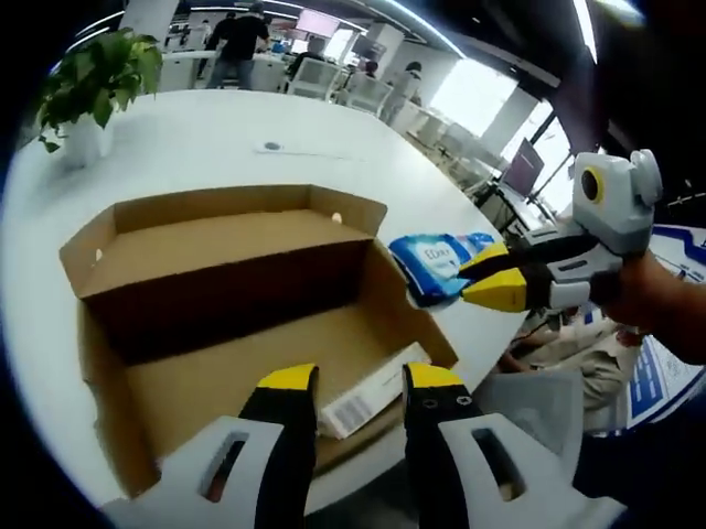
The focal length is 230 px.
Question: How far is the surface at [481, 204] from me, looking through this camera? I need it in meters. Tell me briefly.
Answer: Approximately 1.026 metres.

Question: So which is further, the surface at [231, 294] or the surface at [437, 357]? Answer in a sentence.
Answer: It's the surface at [437, 357].

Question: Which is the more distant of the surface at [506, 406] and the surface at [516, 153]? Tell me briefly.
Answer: The surface at [516, 153], I'd say.

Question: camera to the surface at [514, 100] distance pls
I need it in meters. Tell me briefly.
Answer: Around 3.046 metres.

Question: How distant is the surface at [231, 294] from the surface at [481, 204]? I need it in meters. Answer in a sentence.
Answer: It's about 1.150 metres.

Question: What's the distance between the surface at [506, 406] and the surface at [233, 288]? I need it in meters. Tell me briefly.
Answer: About 0.356 metres, straight-line.

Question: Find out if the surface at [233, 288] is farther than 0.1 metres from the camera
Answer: Yes.

